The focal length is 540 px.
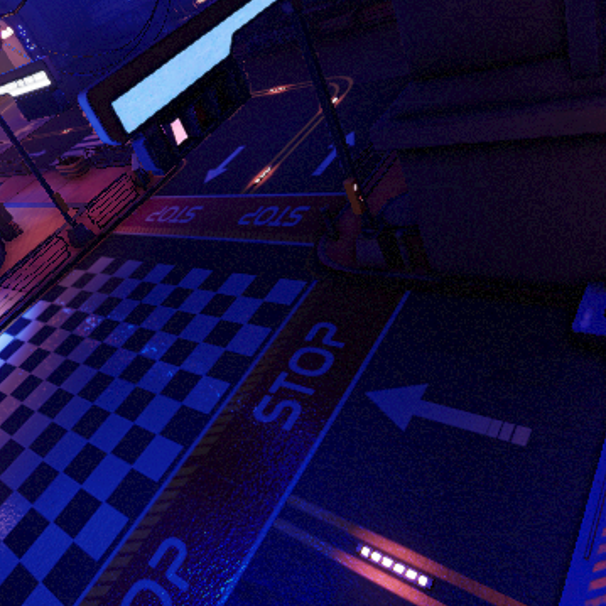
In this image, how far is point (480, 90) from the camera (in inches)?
376

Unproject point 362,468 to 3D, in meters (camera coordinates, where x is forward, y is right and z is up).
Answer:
(10.11, 0.94, -2.89)

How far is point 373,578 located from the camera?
8689mm

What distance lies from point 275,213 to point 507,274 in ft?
27.6

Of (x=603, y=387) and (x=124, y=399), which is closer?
(x=603, y=387)

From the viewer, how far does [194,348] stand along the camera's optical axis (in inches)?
559

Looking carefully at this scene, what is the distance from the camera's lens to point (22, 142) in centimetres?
4453

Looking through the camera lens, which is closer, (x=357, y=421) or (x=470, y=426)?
(x=470, y=426)

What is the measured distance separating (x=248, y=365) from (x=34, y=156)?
114ft

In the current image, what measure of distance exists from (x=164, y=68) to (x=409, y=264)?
24.6ft

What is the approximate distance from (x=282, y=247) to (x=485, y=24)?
8711 mm

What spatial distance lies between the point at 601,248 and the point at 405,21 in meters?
5.28

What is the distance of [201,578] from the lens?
944cm

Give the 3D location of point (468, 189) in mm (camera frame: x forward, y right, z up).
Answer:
(10863, 3039, 2208)

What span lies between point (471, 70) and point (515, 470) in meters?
6.61

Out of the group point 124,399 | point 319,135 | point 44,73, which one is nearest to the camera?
point 124,399

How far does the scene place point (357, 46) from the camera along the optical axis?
2876 cm

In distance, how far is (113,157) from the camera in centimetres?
3017

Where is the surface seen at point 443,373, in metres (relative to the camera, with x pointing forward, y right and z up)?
(11.11, 2.57, -1.31)

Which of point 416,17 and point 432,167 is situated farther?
point 432,167

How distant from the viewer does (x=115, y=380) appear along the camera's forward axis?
46.8 feet

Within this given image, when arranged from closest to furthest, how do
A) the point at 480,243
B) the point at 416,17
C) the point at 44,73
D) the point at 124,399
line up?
the point at 416,17, the point at 480,243, the point at 124,399, the point at 44,73

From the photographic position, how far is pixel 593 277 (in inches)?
433
